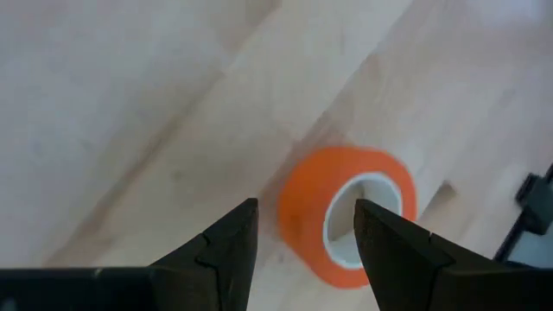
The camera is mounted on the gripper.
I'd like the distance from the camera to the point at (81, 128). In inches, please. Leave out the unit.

3.8

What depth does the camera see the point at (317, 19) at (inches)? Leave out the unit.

4.9

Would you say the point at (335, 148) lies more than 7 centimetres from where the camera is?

Yes

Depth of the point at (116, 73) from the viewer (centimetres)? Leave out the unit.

9.8

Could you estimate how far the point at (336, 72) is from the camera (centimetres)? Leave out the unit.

13.2

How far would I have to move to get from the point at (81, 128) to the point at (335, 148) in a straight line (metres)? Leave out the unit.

0.102

